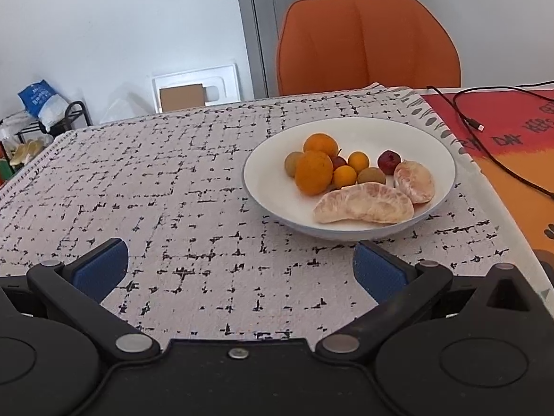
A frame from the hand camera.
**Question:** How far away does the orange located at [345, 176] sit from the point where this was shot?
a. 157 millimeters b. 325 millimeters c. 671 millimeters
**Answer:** b.

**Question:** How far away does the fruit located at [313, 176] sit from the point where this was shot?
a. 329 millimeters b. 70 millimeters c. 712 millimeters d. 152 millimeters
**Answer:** a.

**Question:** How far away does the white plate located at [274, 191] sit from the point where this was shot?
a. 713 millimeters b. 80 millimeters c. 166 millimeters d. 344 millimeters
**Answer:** d.

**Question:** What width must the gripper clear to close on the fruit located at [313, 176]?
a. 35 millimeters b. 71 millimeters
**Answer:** a.

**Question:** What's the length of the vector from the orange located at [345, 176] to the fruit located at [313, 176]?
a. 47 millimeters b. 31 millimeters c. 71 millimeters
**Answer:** b.

